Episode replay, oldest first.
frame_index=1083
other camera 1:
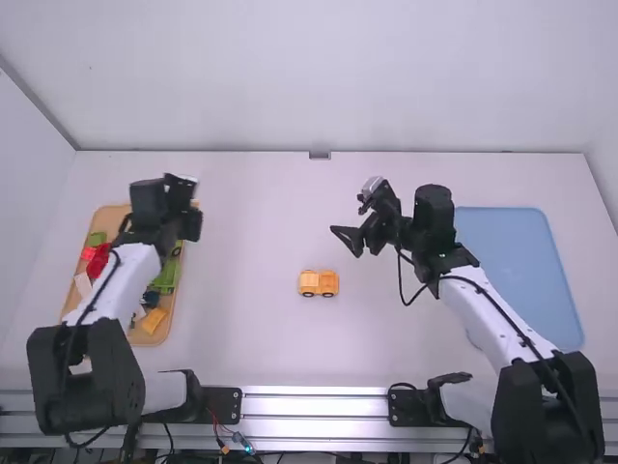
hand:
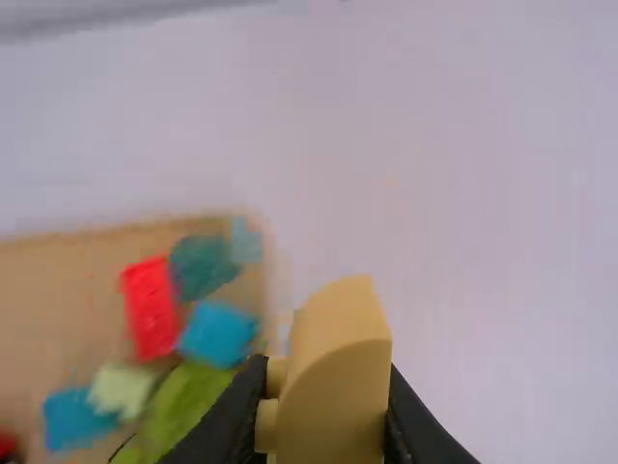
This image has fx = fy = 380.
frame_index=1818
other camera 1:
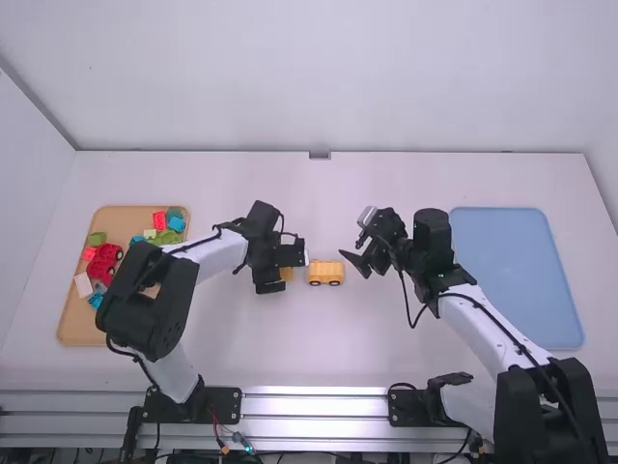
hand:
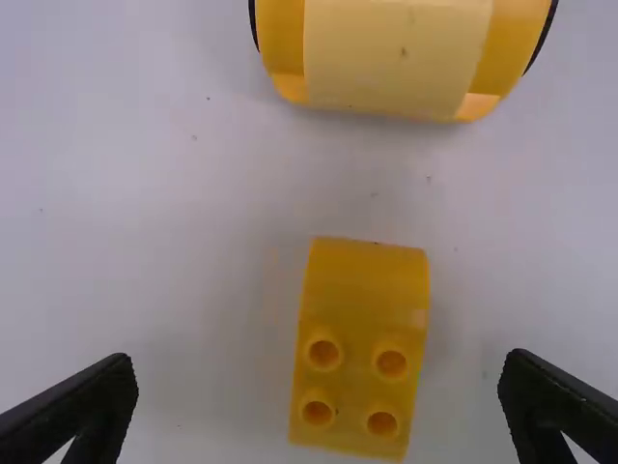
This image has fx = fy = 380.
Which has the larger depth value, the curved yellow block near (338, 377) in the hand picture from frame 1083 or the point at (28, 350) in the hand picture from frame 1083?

In terms of distance to the camera, between the curved yellow block near (338, 377) in the hand picture from frame 1083 and the point at (28, 350) in the hand picture from frame 1083 the larger belongs to the point at (28, 350) in the hand picture from frame 1083.

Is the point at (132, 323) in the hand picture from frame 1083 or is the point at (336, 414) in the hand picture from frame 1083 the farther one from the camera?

Out of the point at (132, 323) in the hand picture from frame 1083 and the point at (336, 414) in the hand picture from frame 1083, the one further from the camera is the point at (132, 323) in the hand picture from frame 1083.

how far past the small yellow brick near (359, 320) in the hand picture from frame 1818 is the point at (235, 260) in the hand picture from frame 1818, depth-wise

The distance from the camera to the point at (235, 260) in the hand picture from frame 1818 exceeds that to the small yellow brick near (359, 320) in the hand picture from frame 1818 by 0.025 m.

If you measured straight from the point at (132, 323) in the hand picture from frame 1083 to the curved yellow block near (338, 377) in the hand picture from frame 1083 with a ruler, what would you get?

The 3D distance between the point at (132, 323) in the hand picture from frame 1083 and the curved yellow block near (338, 377) in the hand picture from frame 1083 comes to 0.216 m.

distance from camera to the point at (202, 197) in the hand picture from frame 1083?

The estimated depth of the point at (202, 197) in the hand picture from frame 1083 from the camera is 0.282 m.

